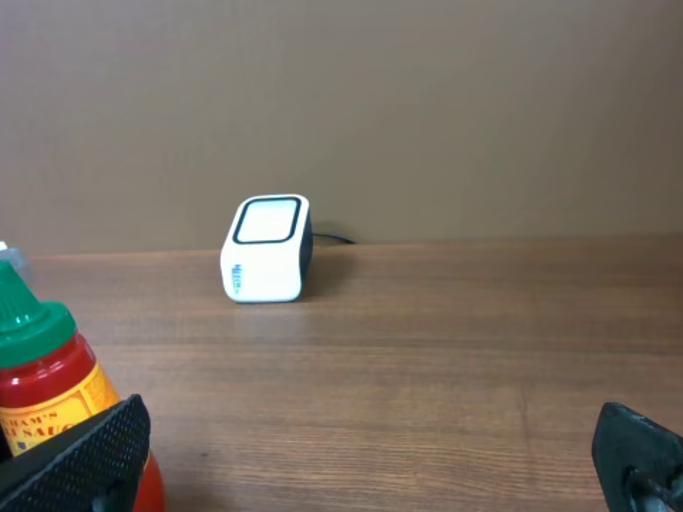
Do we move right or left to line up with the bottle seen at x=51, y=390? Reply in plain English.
Relative to the end effector, the bottle seen at x=51, y=390 falls on the left.
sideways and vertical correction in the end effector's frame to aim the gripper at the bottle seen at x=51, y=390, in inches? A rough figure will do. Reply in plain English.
To center the bottle seen at x=51, y=390 on the tool axis, the gripper moves 6 in to the left and 3 in down.
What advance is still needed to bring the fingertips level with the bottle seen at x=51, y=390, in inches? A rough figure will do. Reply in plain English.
Along the tool axis, the bottle seen at x=51, y=390 sits beyond the tool tip by 4 in.
